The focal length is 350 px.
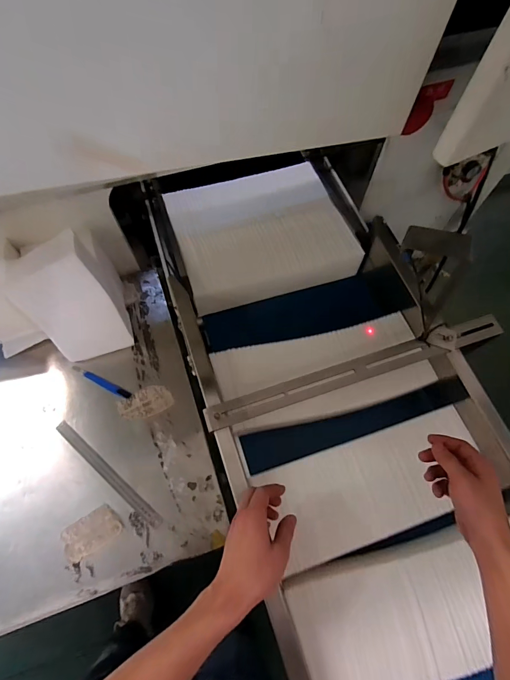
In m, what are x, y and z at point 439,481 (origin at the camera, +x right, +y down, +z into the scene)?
(0.269, 0.207, 0.503)

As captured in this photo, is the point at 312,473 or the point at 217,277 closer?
the point at 312,473

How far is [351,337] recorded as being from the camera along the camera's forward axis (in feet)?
2.284

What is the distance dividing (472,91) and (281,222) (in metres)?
0.592

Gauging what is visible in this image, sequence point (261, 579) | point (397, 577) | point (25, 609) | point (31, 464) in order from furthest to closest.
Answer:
point (31, 464), point (25, 609), point (397, 577), point (261, 579)

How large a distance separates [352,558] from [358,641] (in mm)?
104

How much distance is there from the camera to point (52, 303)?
0.714 metres

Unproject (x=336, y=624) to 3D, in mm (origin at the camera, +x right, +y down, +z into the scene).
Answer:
(121, 421, 511)

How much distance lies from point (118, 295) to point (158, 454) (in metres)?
0.402

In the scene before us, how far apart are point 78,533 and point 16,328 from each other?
0.467 metres

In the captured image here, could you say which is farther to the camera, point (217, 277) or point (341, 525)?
point (217, 277)

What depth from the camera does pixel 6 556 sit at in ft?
2.231

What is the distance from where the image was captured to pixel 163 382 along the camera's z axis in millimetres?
838

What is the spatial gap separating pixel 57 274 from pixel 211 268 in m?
0.302

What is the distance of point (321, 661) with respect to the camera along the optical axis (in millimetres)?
495

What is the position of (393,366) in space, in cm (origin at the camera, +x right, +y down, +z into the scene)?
(24.8, 4.8, 62.0)

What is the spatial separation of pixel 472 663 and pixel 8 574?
80.5 cm

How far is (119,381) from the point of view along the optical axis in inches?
32.88

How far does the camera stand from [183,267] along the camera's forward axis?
0.748m

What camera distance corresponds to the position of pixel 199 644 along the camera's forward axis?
342 mm

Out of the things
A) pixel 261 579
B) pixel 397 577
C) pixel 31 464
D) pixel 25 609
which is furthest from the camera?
pixel 31 464

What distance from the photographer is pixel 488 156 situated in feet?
3.086

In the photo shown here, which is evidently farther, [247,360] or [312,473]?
[247,360]
